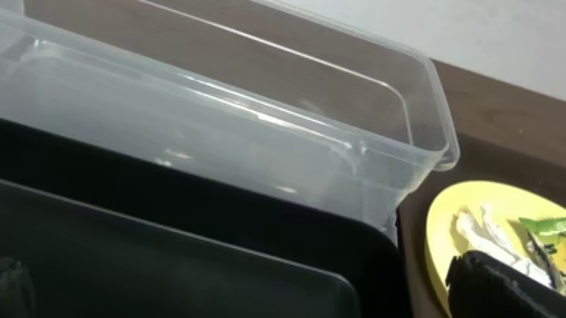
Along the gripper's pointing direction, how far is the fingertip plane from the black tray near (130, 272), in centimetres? ~12.5cm
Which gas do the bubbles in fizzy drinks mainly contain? Carbon dioxide
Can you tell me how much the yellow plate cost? No, I can't tell its price from what I see.
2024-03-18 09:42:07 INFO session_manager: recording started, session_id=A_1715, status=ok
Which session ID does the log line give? A_1715
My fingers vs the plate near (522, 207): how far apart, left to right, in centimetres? Right: 22.9cm
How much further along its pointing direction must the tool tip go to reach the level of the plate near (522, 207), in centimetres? ~23.9cm
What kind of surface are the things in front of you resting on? A dark brown, wood-like tabletop
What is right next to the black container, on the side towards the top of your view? A clear plastic bin
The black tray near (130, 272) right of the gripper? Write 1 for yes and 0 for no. 0
